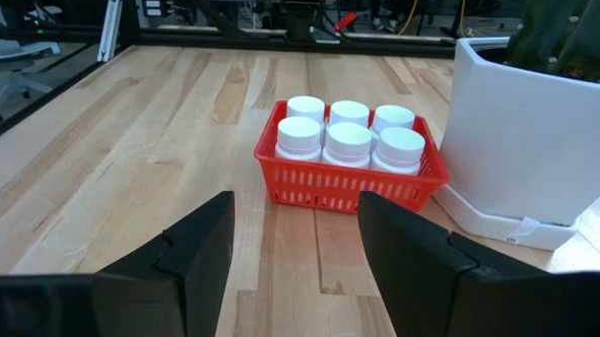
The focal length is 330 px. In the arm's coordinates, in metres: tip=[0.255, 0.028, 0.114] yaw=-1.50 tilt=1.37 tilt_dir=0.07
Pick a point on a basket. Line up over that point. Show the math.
Basket: at (341, 187)
Spot straight below the gripper: below the image
Offset right in the image ≈ 0.042 m
Offset up in the image ≈ 0.131 m
Image right, in the arm's axes = (cos(yaw), sin(yaw)) = (cos(-1.50), sin(-1.50)) = (0.071, -0.997)
Image up, in the arm's axes = (-sin(yaw), cos(yaw)) = (0.997, 0.071)
Move = offset right × image right + offset up × image up = 0.042 × (0.071, -0.997) + 0.131 × (0.997, 0.071) = (0.134, -0.033) m
Goal = tip + move = (0.255, 0.028) + (0.134, -0.033) = (0.389, -0.005) m
Length of the move = √(0.134² + (-0.033)²) = 0.138 m
Lined up before the move (within 0.02 m)? 0.138 ≥ 0.02, so no
